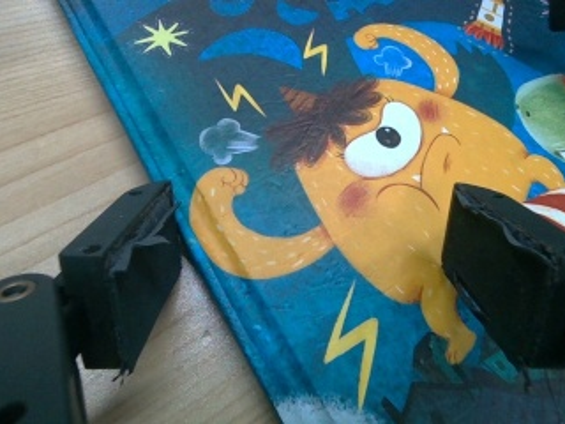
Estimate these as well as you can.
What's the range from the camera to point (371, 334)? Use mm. Maybe 103 mm.
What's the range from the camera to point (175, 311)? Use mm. Maybe 102 mm.
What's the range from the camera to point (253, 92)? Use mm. Maybe 132 mm.
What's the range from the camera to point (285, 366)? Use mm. Maybe 97 mm.
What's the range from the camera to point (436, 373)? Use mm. Maybe 100 mm.
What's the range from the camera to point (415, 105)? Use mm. Maybe 140 mm.
